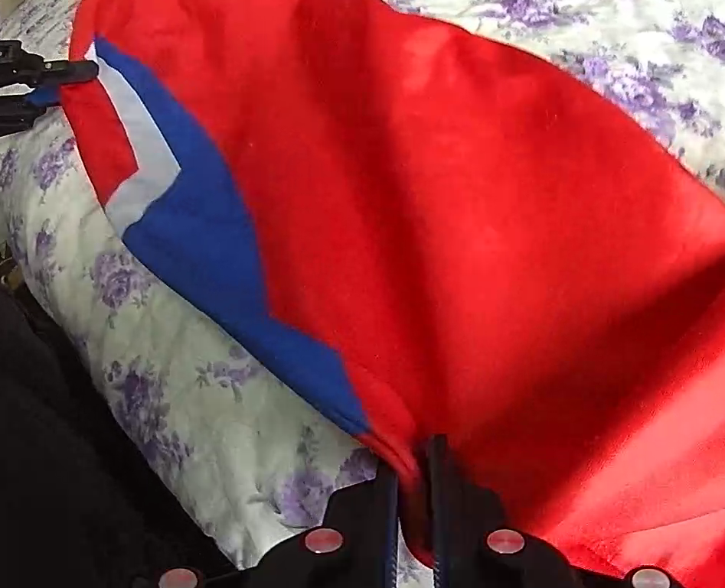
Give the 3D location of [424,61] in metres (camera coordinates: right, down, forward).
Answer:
(0.021, -0.088, 0.161)

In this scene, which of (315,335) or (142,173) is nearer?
(315,335)

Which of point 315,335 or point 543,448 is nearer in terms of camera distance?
point 543,448

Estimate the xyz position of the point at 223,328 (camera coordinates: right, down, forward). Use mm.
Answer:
(-48, 11, 159)

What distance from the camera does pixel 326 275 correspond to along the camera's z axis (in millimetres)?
151

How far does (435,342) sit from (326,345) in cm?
3.3

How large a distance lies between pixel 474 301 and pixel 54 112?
37.1cm

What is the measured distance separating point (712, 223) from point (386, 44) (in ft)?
0.436

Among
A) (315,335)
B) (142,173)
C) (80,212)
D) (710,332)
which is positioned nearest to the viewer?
(710,332)

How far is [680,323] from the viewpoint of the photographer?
4.49 inches

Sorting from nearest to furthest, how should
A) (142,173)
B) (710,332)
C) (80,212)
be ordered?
1. (710,332)
2. (142,173)
3. (80,212)

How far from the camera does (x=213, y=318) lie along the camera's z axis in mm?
162

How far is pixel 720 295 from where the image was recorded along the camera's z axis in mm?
102

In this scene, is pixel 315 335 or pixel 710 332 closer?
pixel 710 332

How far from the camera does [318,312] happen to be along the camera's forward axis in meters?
0.147

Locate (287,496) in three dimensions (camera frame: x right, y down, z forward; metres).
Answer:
(-0.025, 0.063, 0.138)

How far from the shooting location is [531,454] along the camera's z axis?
11.2cm

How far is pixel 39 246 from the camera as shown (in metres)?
0.258

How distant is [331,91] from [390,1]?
0.417ft

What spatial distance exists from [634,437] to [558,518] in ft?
0.086

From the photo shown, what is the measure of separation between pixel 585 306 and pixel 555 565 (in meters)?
0.083

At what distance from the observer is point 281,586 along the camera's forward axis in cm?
6.1

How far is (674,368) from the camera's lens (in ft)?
0.311
